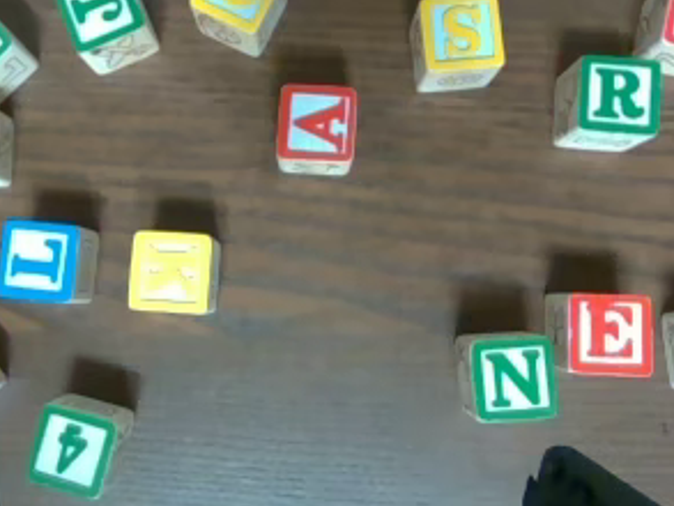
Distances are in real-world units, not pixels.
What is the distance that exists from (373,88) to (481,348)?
0.383 ft

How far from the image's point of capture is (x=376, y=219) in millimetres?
315

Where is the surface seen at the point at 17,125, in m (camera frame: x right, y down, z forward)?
(-0.140, -0.056, 0.311)

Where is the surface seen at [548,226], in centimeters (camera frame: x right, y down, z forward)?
(8.6, -1.1, 31.8)

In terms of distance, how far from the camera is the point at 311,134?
0.939 ft

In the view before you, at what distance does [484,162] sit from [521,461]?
4.81 inches

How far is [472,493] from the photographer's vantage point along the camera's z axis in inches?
12.22

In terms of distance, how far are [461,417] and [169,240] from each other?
0.138 metres

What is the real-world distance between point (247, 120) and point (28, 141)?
0.314ft

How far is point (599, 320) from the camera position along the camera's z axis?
28.7 centimetres

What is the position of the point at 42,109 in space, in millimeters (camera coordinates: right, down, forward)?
(-129, -63, 312)

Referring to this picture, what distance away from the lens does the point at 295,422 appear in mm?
309

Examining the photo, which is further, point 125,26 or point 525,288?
point 525,288

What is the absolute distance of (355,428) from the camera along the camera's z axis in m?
0.310

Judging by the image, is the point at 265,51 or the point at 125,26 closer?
the point at 125,26

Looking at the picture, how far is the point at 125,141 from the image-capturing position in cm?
31.3

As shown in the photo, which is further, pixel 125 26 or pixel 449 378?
pixel 449 378

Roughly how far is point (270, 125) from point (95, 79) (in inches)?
3.12

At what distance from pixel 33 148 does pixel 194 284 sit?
10.1 cm

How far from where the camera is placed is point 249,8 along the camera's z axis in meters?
0.288

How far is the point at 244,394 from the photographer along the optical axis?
0.309 metres
